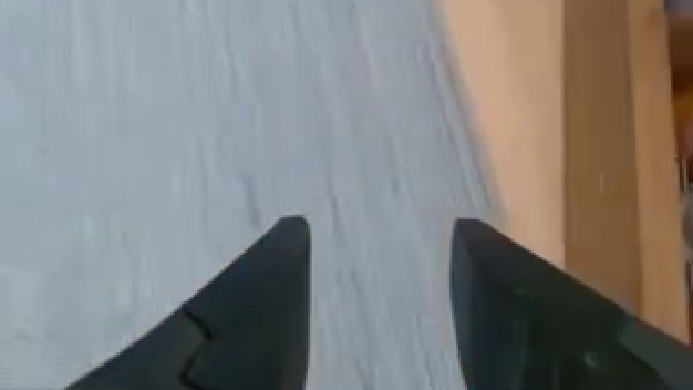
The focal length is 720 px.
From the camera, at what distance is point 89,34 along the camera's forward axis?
21.3cm

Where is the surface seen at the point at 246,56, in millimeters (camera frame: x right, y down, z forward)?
(-30, -41, 209)

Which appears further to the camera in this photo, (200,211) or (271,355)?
(200,211)

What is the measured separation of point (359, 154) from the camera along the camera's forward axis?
0.652ft

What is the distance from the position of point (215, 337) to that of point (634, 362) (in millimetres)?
39

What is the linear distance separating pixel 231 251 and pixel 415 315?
0.166 ft

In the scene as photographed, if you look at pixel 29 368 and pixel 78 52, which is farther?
pixel 78 52

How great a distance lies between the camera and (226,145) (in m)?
0.200

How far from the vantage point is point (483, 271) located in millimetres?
90

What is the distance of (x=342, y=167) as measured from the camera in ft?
0.648

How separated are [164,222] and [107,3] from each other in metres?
0.075

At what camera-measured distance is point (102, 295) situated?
0.613ft

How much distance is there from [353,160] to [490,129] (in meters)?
0.039

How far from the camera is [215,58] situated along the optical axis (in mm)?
209

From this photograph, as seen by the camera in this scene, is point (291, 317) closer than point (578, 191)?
Yes

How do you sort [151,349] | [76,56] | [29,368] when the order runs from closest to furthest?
[151,349] → [29,368] → [76,56]

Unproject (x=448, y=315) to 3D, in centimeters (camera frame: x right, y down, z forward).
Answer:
(2.5, 3.0, 18.4)

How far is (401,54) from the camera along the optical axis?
20.9cm

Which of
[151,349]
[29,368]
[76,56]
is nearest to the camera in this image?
[151,349]

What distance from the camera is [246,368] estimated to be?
64mm

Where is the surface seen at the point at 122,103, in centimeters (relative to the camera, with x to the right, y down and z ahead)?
(-6.5, -2.7, 20.5)

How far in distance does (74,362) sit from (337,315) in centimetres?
6.8

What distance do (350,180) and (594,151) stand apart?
0.064 meters
